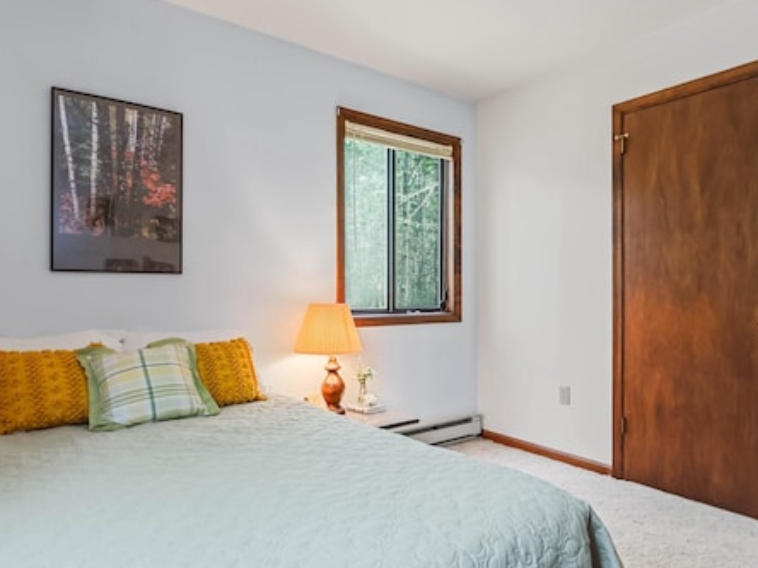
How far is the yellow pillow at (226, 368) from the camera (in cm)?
228.9
